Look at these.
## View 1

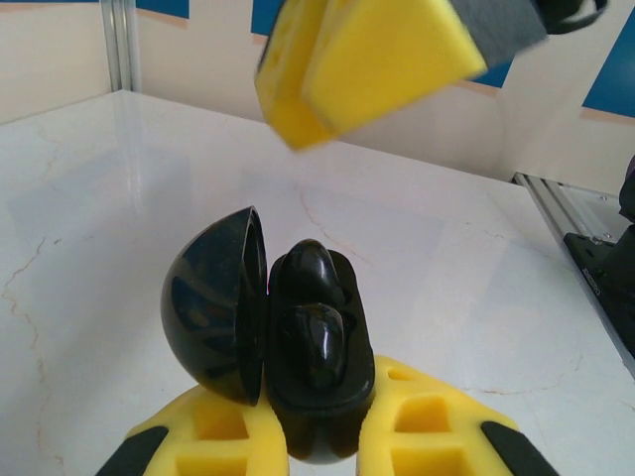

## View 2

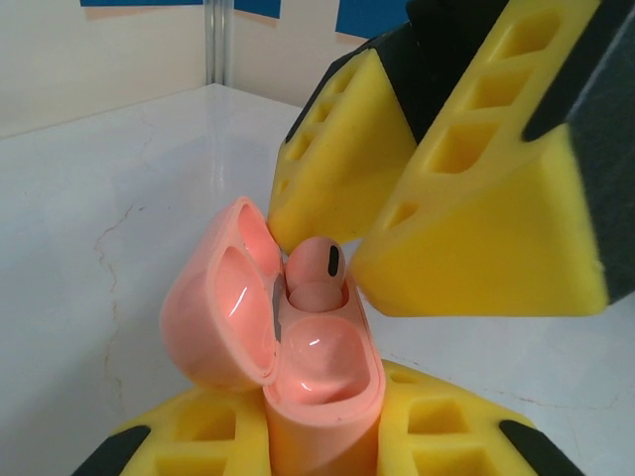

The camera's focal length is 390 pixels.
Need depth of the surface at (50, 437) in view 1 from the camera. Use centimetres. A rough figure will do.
20 centimeters.
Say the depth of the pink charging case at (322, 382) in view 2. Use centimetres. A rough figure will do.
7 centimeters.
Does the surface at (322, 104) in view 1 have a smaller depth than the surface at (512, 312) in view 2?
No.
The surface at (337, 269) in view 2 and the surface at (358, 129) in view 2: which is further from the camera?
The surface at (358, 129) in view 2.
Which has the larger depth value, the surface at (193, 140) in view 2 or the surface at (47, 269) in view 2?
The surface at (193, 140) in view 2.
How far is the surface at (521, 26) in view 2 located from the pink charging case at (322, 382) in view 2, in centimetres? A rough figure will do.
7 centimeters.
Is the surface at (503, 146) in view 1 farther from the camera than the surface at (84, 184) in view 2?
Yes.
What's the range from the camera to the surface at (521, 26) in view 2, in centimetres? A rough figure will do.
7 centimeters.
